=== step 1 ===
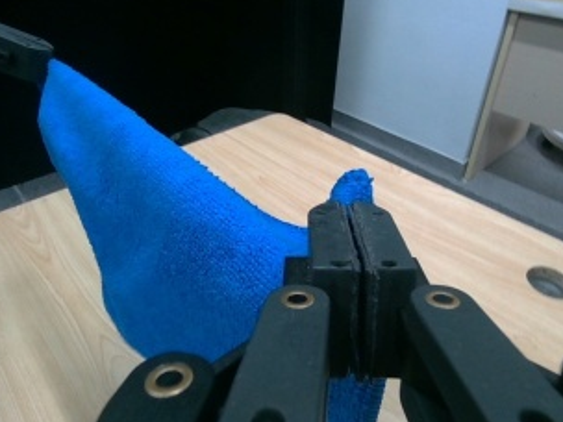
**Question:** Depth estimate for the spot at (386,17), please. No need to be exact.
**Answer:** Around 1630 millimetres.

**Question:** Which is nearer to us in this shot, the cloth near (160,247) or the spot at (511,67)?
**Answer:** Should be the cloth near (160,247).

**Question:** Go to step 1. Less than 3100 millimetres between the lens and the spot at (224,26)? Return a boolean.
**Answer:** true

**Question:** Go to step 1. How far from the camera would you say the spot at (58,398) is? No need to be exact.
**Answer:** Around 344 millimetres.

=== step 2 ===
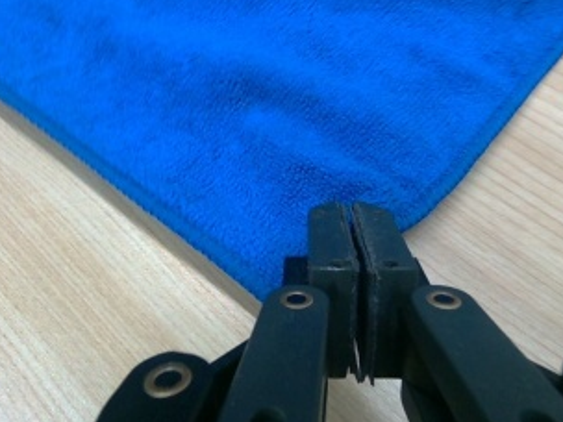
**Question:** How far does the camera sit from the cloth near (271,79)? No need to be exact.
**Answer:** 126 millimetres or so.

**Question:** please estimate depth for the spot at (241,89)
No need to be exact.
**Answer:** I'd say 127 millimetres.

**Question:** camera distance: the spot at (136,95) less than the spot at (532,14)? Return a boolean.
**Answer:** true

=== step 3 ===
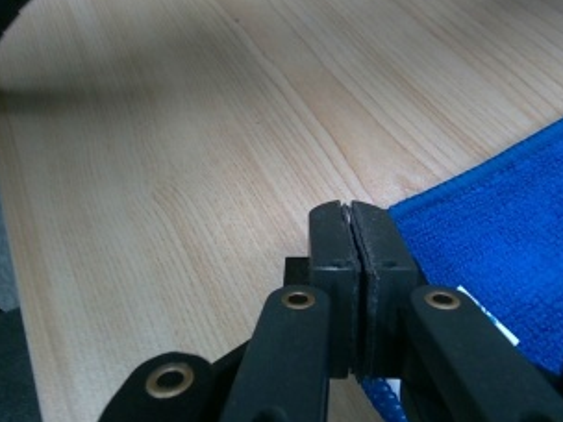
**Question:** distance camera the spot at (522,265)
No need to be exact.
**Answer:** Around 115 millimetres.

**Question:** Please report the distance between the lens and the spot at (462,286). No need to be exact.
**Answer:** Looks like 116 millimetres.

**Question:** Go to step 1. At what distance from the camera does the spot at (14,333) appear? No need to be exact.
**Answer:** 398 millimetres or so.

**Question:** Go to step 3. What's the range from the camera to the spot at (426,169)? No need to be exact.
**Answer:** Estimated at 139 millimetres.

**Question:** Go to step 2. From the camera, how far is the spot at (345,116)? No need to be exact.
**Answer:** Around 118 millimetres.

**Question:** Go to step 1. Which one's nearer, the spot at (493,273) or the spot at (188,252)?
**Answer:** That's the spot at (188,252).

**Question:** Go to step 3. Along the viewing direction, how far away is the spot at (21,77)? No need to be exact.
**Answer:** The camera is 191 millimetres from the spot at (21,77).

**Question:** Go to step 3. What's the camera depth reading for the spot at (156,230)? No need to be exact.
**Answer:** It's about 142 millimetres away.

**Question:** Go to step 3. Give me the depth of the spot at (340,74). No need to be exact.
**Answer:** I'd estimate 166 millimetres.

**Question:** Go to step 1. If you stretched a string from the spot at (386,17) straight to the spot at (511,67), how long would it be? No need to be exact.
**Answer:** They're about 550 millimetres apart.

